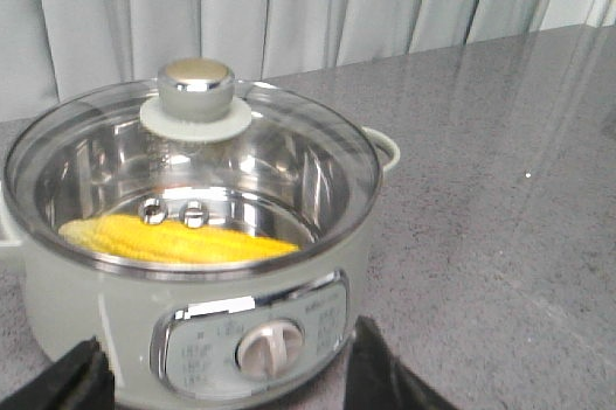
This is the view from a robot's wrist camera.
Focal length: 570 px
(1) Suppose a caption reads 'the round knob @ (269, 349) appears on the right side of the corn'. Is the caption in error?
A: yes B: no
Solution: B
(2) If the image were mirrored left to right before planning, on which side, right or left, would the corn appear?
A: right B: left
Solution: A
